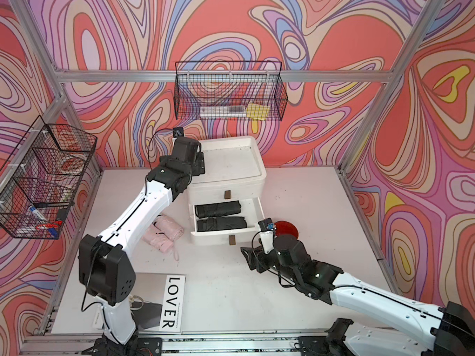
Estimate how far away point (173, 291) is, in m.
0.828
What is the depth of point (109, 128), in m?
1.098
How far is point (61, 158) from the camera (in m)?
0.880
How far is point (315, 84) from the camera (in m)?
0.966
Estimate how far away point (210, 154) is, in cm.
94.2
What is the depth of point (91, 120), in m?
1.071
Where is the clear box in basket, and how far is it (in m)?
(225, 111), 0.828 m
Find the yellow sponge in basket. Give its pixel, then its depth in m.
(260, 111), 0.926 m
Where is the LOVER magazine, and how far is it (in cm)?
(158, 302), 80.2 cm
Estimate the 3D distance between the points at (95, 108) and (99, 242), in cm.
73.7
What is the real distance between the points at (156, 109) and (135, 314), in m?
0.751
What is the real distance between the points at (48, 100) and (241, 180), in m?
0.727
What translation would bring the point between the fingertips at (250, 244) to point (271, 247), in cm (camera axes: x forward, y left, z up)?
-9.3, -4.5, 1.1
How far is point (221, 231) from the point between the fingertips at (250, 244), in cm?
10.5
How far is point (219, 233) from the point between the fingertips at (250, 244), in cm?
10.7
